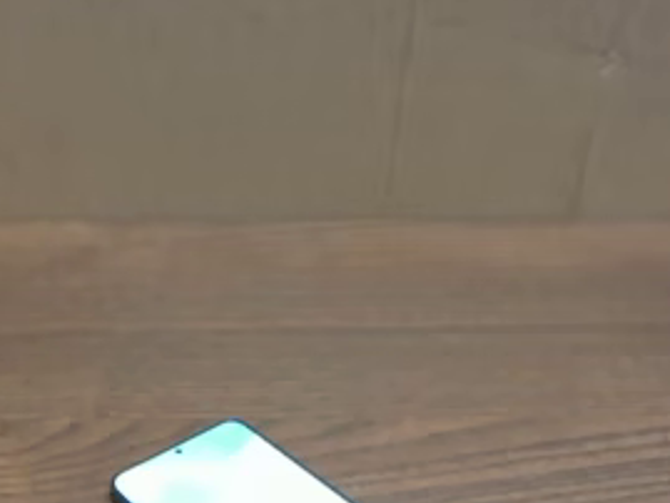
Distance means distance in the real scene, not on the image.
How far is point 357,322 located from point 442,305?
60 millimetres

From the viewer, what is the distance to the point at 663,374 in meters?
0.471

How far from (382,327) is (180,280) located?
0.135m

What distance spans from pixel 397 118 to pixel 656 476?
1.051ft

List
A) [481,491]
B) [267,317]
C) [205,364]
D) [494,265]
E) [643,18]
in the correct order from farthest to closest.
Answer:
[643,18], [494,265], [267,317], [205,364], [481,491]

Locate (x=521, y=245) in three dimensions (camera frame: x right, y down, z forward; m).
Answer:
(0.130, -0.003, 0.615)

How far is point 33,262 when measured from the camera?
0.530 m

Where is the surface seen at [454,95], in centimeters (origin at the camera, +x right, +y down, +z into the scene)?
(8.2, -11.1, 62.0)

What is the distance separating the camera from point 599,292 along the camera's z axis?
557 millimetres

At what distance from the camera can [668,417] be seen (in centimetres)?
43.4

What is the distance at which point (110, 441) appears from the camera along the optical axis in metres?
0.368

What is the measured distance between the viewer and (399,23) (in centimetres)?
59.1

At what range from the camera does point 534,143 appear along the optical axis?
64.7 cm

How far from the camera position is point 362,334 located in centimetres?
48.1

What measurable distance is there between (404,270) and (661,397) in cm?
18.0

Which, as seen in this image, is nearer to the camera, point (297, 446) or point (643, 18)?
point (297, 446)

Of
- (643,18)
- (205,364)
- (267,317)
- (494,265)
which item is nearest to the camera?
(205,364)

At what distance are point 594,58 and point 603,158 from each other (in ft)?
0.252

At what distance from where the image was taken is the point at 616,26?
0.622 meters

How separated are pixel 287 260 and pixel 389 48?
16.6 centimetres

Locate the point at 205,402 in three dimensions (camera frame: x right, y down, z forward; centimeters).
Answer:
(-6.6, 7.7, 40.6)

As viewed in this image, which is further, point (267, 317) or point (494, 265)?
point (494, 265)

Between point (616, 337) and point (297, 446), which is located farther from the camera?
point (616, 337)
